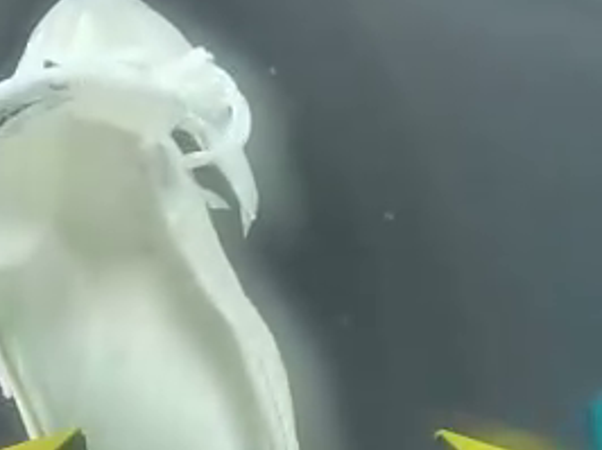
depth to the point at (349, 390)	21.8 cm.
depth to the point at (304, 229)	24.1 cm.
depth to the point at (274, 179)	24.7 cm.
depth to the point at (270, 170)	24.9 cm.
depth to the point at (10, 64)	24.6 cm.
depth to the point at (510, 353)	24.0 cm.
